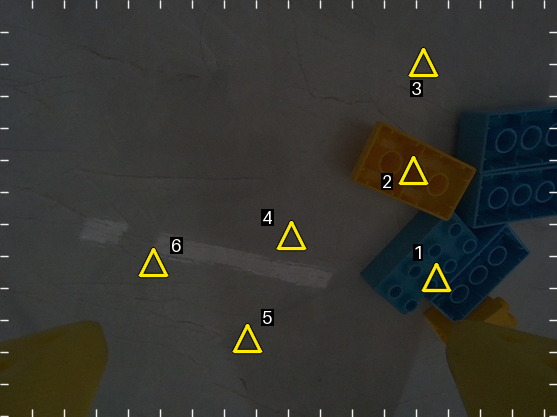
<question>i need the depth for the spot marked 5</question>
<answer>Approximately 0.212 metres.</answer>
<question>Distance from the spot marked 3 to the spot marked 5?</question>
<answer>Approximately 0.187 metres.</answer>
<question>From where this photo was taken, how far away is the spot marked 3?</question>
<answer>Approximately 0.179 metres.</answer>
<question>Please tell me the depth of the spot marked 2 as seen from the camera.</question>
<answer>Approximately 0.178 metres.</answer>
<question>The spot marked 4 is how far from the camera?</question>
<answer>Approximately 0.196 metres.</answer>
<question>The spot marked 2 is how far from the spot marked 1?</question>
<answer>Approximately 0.069 metres.</answer>
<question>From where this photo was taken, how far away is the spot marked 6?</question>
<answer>Approximately 0.184 metres.</answer>
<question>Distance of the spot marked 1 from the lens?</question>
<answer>Approximately 0.201 metres.</answer>
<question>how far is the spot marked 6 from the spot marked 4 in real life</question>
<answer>Approximately 0.077 metres.</answer>
